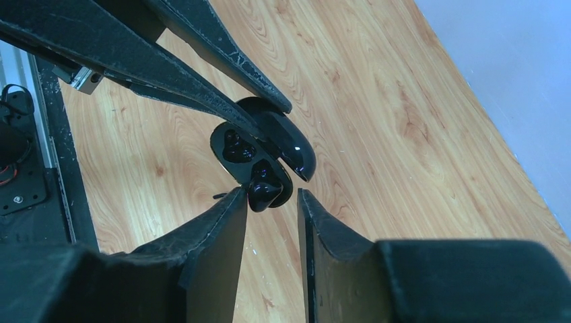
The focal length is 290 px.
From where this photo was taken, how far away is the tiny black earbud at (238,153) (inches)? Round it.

6 in.

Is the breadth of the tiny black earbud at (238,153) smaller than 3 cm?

Yes.

